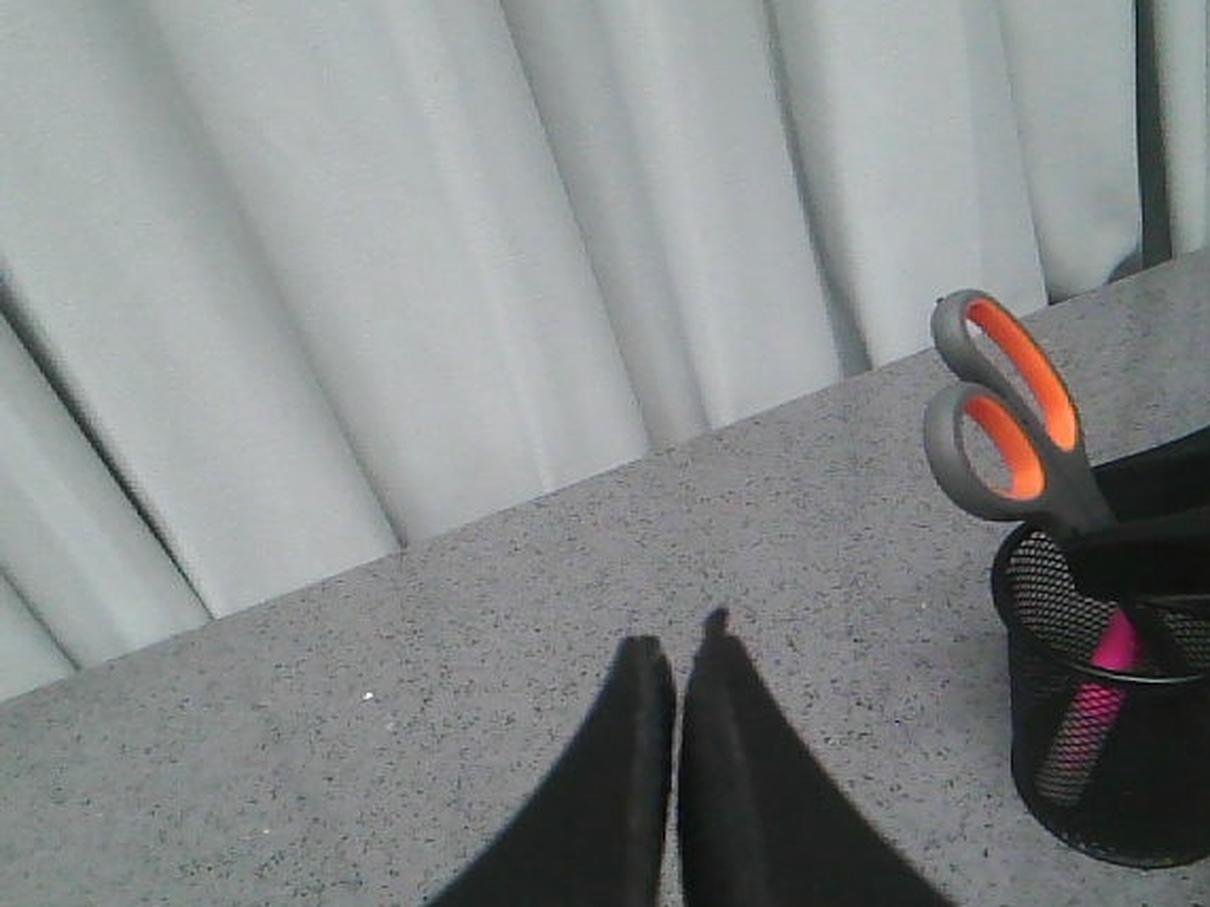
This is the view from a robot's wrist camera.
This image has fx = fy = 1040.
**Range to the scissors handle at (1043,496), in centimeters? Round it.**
31 cm or so.

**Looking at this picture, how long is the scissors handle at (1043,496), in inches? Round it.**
Best guess, 2 in.

